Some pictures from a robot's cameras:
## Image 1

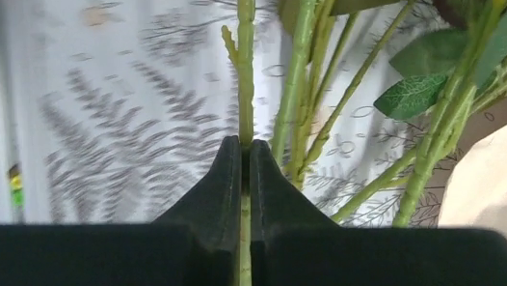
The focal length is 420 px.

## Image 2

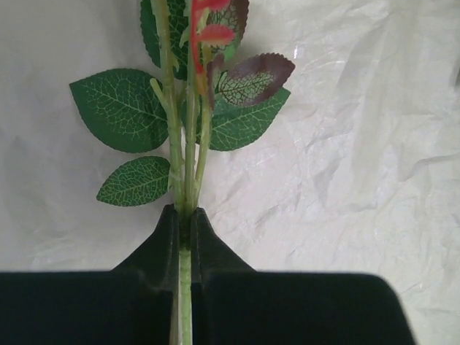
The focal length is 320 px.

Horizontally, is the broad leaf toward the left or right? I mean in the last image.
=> left
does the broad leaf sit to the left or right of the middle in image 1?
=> right
